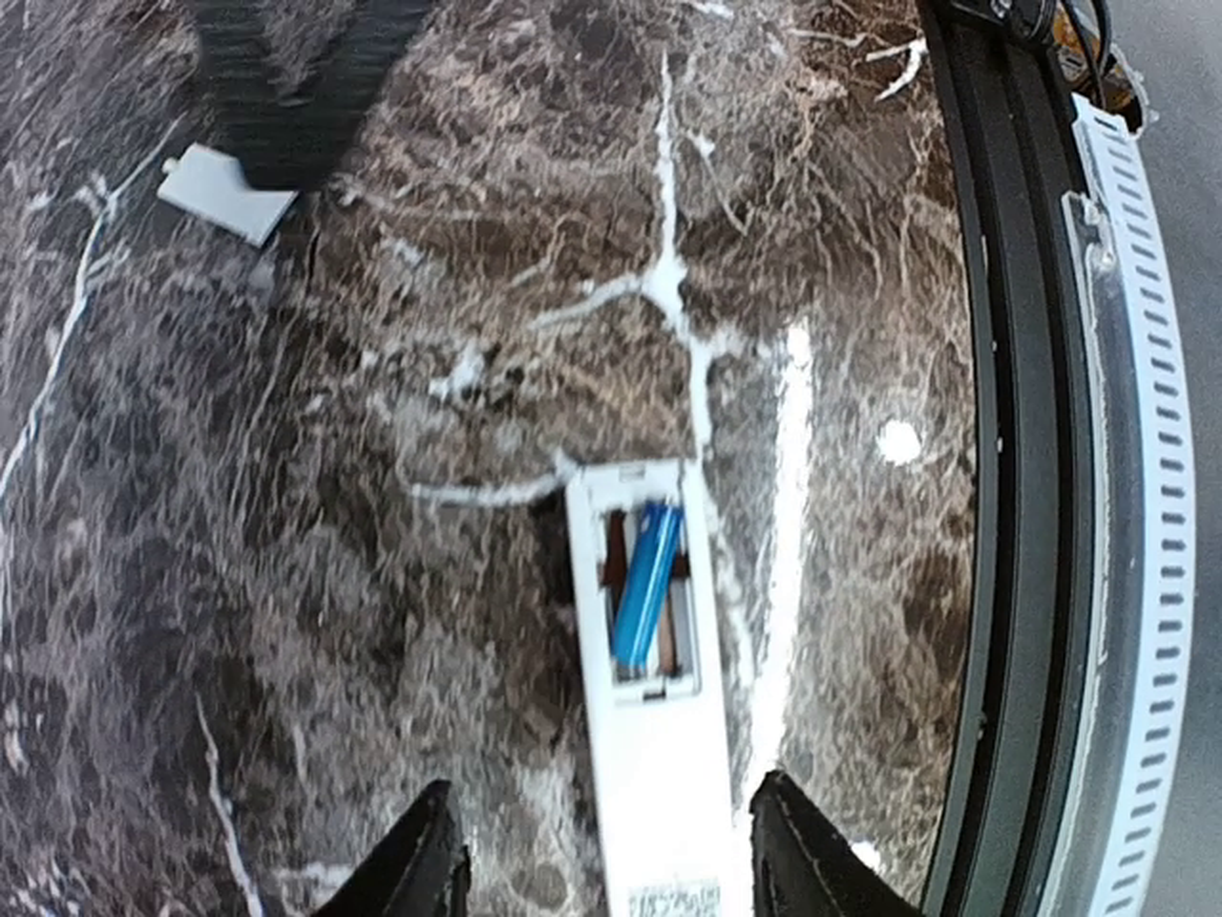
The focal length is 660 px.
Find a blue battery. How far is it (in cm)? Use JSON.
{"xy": [655, 549], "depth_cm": 16.0}
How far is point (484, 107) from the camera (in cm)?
20.8
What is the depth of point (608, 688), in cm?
15.9
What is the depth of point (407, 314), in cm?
19.4
